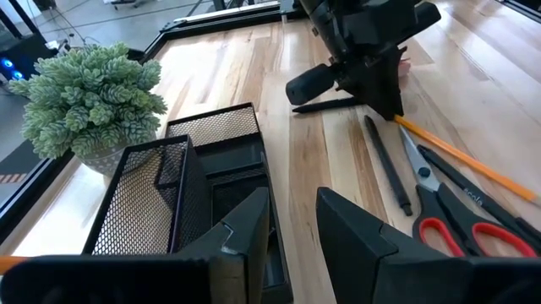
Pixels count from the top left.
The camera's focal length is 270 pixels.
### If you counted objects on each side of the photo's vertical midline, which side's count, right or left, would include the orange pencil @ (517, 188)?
Right

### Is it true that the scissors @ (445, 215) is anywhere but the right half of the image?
No

